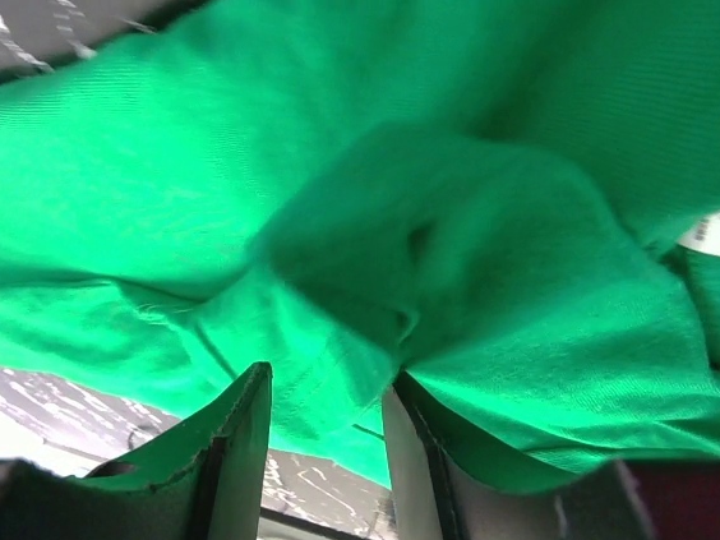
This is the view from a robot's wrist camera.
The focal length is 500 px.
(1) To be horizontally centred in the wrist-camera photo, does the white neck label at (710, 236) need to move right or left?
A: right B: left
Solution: B
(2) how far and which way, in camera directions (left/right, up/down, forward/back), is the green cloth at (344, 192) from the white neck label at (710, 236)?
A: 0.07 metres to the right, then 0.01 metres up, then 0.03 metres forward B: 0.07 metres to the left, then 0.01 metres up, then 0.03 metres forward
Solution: B
